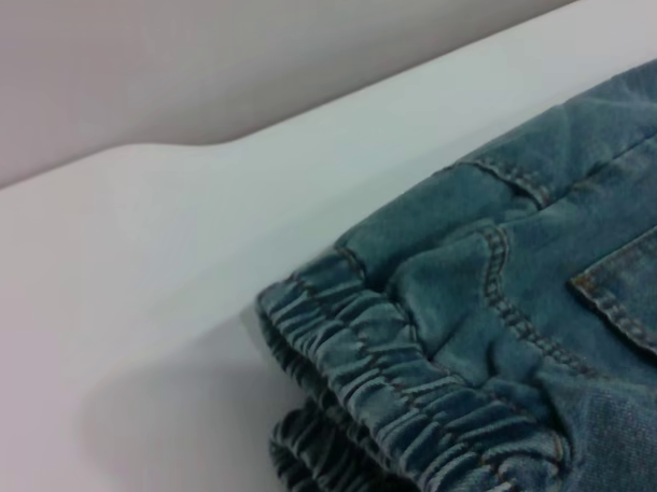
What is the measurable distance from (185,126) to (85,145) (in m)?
0.052

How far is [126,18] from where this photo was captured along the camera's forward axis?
0.287 meters

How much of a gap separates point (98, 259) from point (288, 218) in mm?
87

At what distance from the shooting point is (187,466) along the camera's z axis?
0.244m

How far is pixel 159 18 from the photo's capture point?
29.5 centimetres

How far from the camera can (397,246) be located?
241mm

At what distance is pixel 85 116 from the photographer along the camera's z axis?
312 millimetres

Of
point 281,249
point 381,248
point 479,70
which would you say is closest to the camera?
point 381,248

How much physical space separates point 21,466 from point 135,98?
0.172 metres

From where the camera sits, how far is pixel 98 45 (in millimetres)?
289

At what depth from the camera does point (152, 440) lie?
24.8cm

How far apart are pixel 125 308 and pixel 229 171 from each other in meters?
0.086

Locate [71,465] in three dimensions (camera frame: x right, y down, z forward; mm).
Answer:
(-93, 80, 241)

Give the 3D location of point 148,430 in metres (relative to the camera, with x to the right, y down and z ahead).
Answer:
(-0.068, 0.070, 0.250)

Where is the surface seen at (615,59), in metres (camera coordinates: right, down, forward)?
(0.173, -0.113, 0.401)

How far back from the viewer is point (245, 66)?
0.341m

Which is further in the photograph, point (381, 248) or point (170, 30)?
point (170, 30)

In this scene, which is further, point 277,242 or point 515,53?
point 515,53

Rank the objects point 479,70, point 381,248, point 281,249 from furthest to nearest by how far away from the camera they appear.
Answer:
point 479,70 → point 281,249 → point 381,248

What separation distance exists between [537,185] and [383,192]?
0.087 m

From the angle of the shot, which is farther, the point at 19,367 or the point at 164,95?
the point at 164,95

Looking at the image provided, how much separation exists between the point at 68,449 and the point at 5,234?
0.343ft

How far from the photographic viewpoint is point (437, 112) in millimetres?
364
